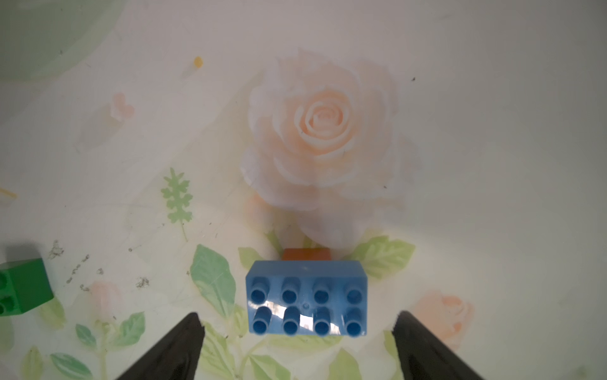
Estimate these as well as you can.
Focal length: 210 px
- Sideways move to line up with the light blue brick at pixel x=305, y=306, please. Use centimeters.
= right: 0.3
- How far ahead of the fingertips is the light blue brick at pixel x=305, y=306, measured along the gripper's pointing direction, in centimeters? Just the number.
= 1.3
